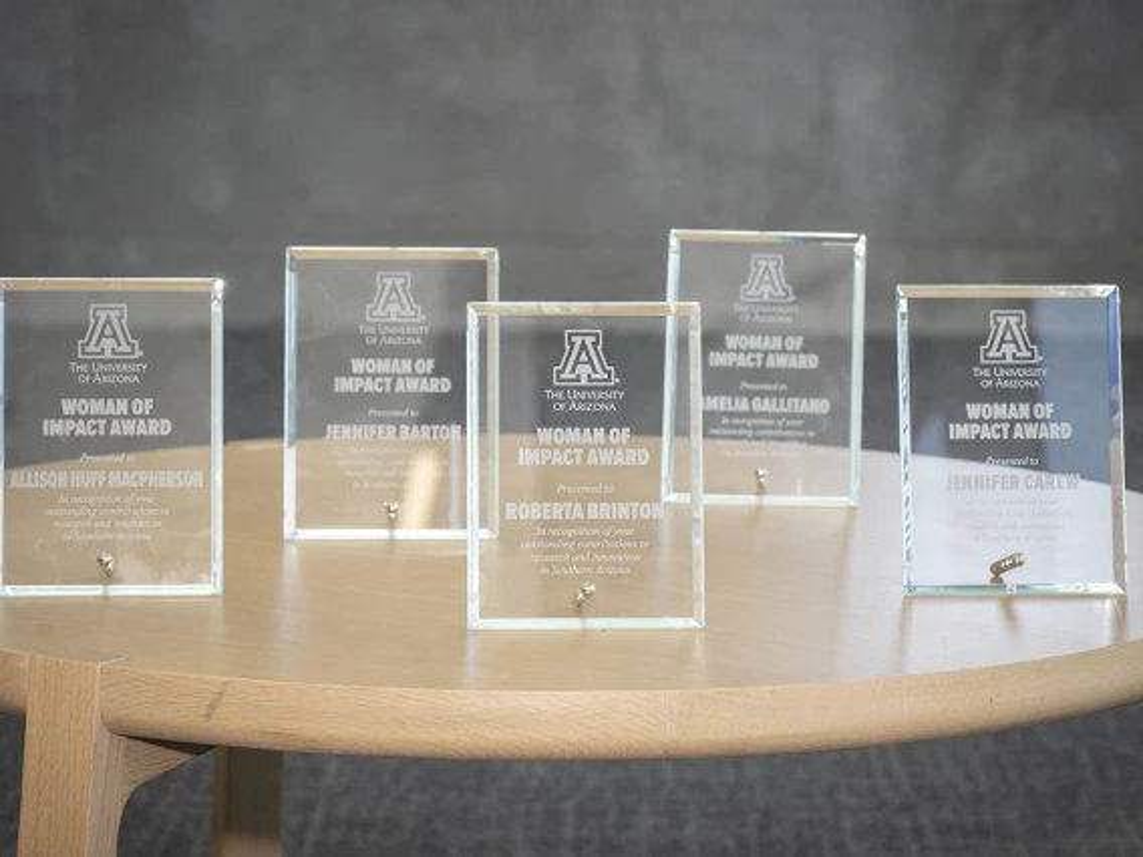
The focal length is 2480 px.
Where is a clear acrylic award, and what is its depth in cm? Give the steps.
Location: (584, 465)
Endpoints: (580, 304), (588, 626)
Size in the image = √((588 - 580)² + (626 - 304)²) = 322 px
True size ≈ 17.6 cm
Depth = focal length × true size / size in the image = 2480 × 17.6 / 322 = 135.6 cm
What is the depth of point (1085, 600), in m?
1.399
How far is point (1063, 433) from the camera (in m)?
1.430
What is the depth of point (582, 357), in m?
1.376
